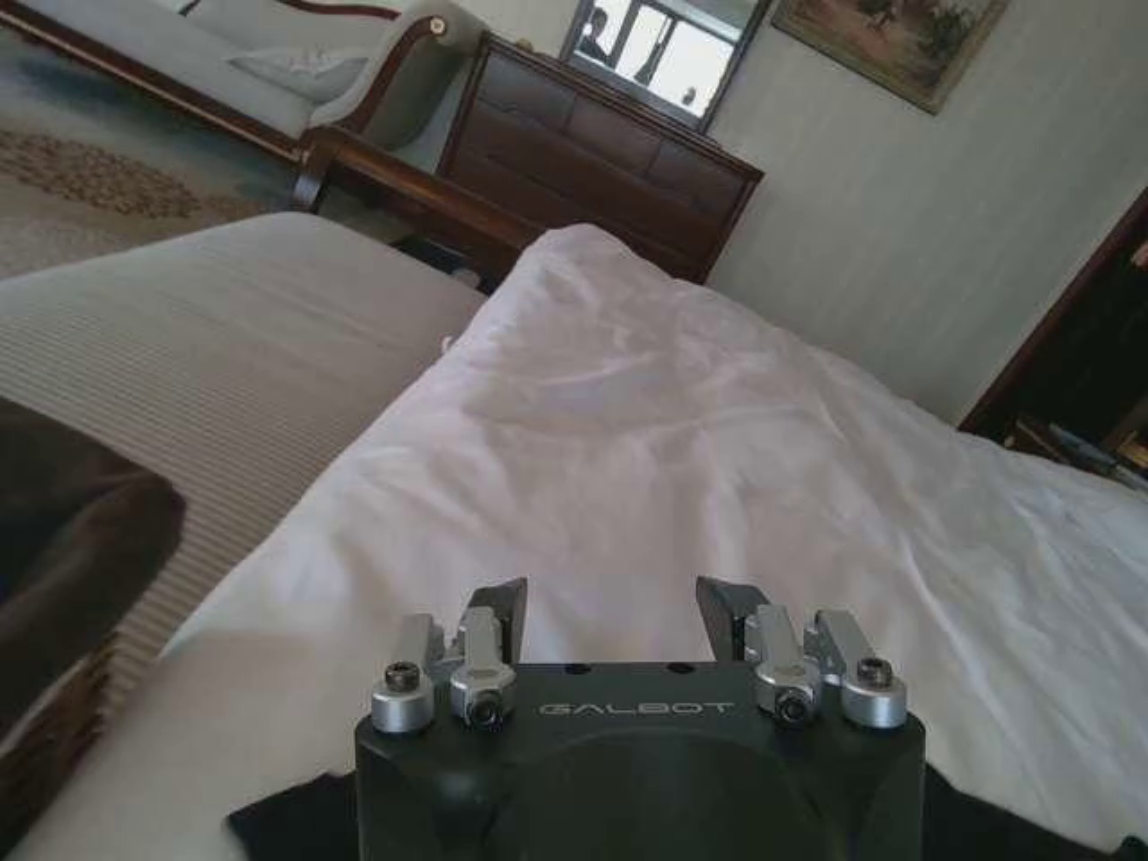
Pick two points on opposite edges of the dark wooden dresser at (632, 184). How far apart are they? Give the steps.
Actual size: about 105.9 cm
Edge pixels: (463, 100), (729, 233)
Size in pixels = sqrt((729 - 463)^2 + (233 - 100)^2) = 297 px
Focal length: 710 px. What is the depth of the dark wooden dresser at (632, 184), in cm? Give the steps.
Distance from the camera = focal length * actual size / size in pixels = 710 * 105.9 / 297 = 253.2 cm
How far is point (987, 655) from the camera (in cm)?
53.4
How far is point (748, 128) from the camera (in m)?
2.843
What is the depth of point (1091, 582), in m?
0.884
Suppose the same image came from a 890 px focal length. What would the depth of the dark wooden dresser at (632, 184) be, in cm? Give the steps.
Distance from the camera = focal length * actual size / size in pixels = 890 * 105.9 / 297 = 317.3 cm
